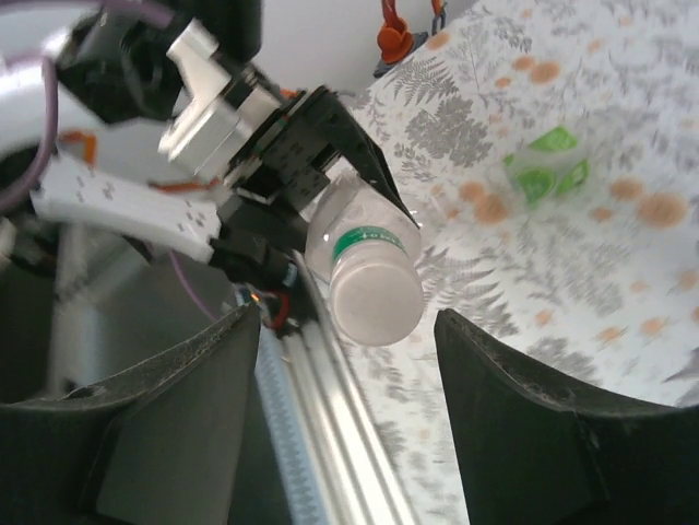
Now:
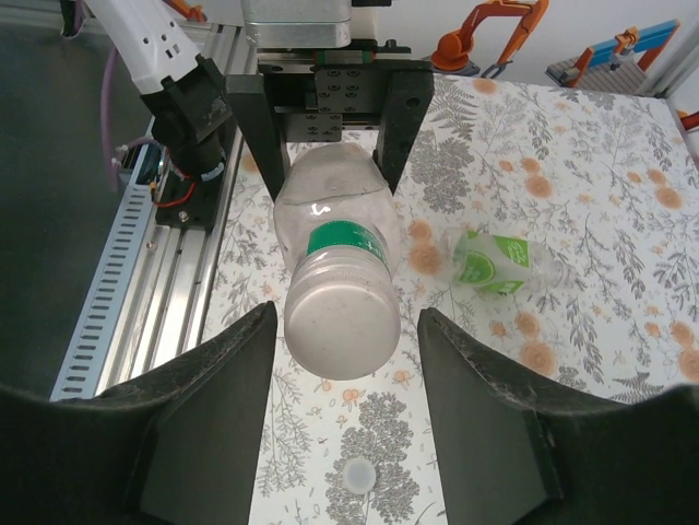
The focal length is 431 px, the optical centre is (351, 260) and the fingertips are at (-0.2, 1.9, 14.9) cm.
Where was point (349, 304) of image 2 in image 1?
[362, 284]
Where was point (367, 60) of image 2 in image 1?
[284, 123]
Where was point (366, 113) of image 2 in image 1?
[323, 150]
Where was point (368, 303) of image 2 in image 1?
[373, 273]
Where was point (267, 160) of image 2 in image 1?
[288, 237]
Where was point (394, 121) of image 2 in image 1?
[337, 140]
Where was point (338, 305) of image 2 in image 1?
[356, 290]
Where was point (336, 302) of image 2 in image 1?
[353, 289]
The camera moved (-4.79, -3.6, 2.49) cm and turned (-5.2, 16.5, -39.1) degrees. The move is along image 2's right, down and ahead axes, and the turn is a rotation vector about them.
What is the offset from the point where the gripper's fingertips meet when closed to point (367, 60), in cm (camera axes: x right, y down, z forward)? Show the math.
Match in image 1: (284, 123)
Lens distortion: small
Corrected for the turn = (284, 123) rotated by (5.2, -16.5, 39.1) degrees = (282, 16)
Shift in x = 282 − 367 = -85 px
Pixels from centre = 282 − 351 = -69 px
Depth = (focal length × move right − pixels from centre × move ahead) / shift = (431 × (-4.79) − (-69) × 2.49) / (-85) = (-2064.49 − (-171.81)) / (-85) = -1892.68 / (-85) = 22.3 cm
Right of the camera = (x − centre x) × depth / focal length = (367 − 351) × 22.3 / 431 = 0.8 cm
Down from the camera = (y − centre y) × depth / focal length = (60 − 260) × 22.3 / 431 = -10.3 cm
Offset = (right, down, depth) − fingertips = (0.8, -10.3, 22.3) − (-0.2, 1.9, 14.9) = (1.0, -12.2, 7.4) cm
Between the fingers? no
